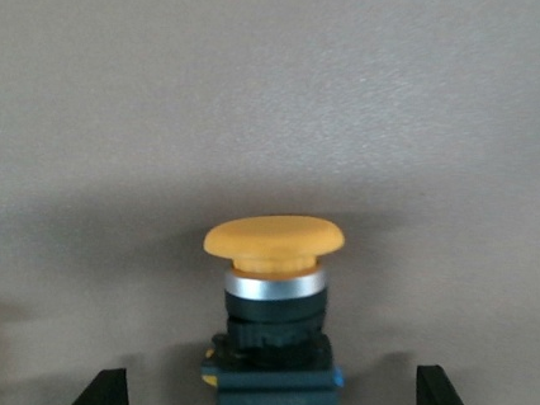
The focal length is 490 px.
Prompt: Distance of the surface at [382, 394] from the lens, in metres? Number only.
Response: 0.163

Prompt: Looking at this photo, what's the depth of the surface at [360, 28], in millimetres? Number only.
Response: 153

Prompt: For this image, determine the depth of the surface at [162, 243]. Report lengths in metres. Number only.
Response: 0.162

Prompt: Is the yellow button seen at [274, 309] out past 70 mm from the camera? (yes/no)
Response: Yes.

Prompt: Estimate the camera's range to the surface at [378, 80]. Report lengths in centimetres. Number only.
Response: 15.4

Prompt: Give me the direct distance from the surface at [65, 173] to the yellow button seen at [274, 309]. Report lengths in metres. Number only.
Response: 0.080

